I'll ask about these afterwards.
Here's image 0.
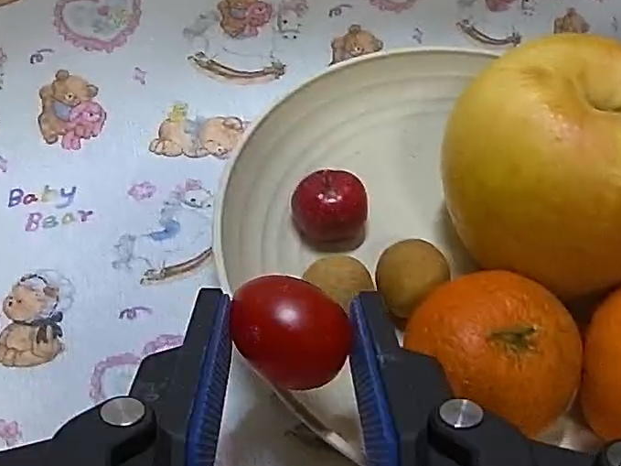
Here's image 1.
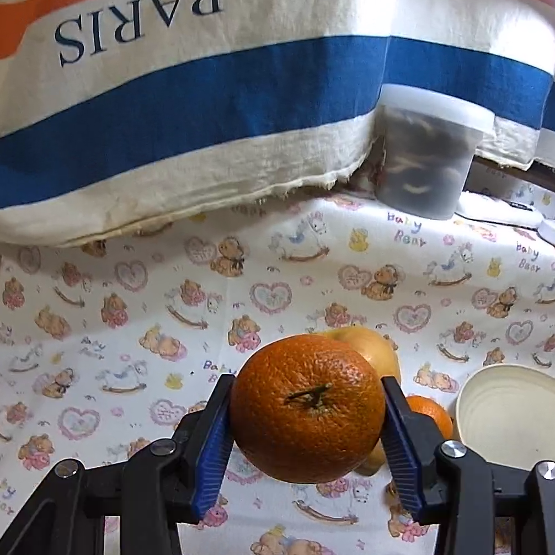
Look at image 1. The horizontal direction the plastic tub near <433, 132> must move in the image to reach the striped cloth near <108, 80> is left.
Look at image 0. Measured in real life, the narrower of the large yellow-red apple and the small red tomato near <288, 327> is the small red tomato.
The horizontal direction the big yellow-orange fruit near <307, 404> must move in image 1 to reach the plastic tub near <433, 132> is right.
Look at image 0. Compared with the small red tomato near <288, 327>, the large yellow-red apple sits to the right in the photo.
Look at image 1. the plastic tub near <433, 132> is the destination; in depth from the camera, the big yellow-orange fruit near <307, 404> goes farther
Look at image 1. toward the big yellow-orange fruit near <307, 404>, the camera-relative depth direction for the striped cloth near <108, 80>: closer
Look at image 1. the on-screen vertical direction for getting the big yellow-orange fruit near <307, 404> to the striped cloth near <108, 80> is up
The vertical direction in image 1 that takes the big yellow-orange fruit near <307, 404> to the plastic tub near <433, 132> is up.
